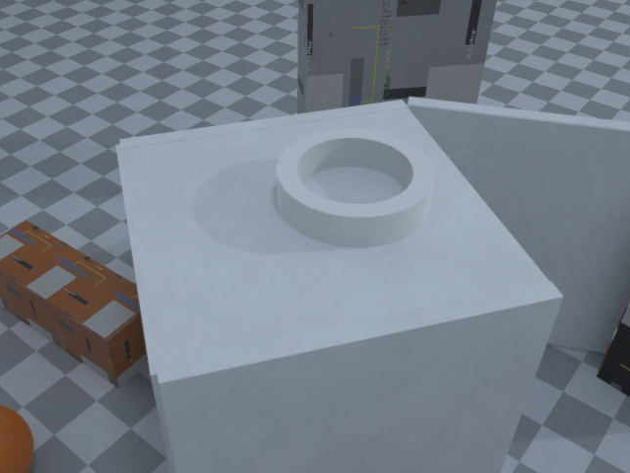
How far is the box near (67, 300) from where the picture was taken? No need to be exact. 64 centimetres
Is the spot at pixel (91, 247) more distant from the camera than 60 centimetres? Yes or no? Yes
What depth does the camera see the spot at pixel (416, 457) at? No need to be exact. 46 centimetres
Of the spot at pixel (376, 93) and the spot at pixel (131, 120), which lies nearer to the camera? The spot at pixel (376, 93)
